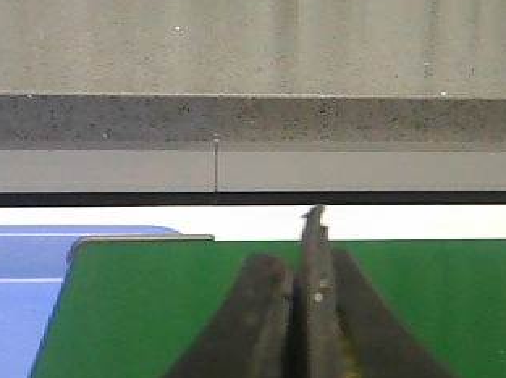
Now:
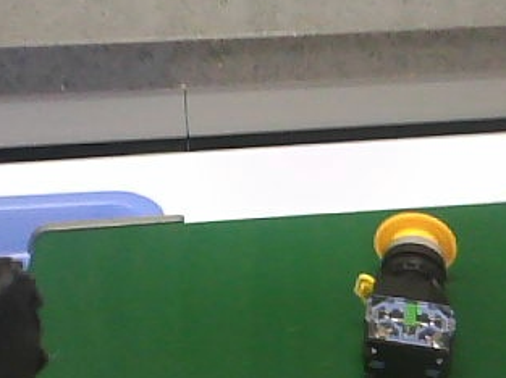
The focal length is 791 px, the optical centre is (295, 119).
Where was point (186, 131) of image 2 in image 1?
[215, 185]
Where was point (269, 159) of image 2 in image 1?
[293, 216]
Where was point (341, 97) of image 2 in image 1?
[364, 160]
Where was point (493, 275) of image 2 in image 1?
out of view
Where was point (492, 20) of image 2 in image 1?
out of view
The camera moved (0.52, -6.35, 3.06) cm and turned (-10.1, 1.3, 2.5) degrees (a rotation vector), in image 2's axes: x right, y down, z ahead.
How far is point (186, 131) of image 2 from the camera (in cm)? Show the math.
Match in image 1: (215, 185)
Lens distortion: small
With the camera's turn undone = (215, 185) rotated by (10.1, -1.3, -2.5) degrees = (197, 49)
Disparity in y = 49 - 131 = -82 px
Pixels from centre = 49 - 119 = -70 px
Depth = (focal length × move down - pixels from centre × move ahead) / disparity = (791 × (-6.35) - (-70) × 3.06) / (-82) = (-5022.85 - (-214.2)) / (-82) = -4808.65 / (-82) = 58.6 cm
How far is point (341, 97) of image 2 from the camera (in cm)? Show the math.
Match in image 1: (364, 160)
Lens distortion: small
With the camera's turn undone = (364, 160) rotated by (10.1, -1.3, -2.5) degrees = (345, 17)
Disparity in y = 17 - 97 = -80 px
Pixels from centre = 17 - 119 = -102 px
Depth = (focal length × move down - pixels from centre × move ahead) / disparity = (791 × (-6.35) - (-102) × 3.06) / (-80) = (-5022.85 - (-312.12)) / (-80) = -4710.73 / (-80) = 58.9 cm
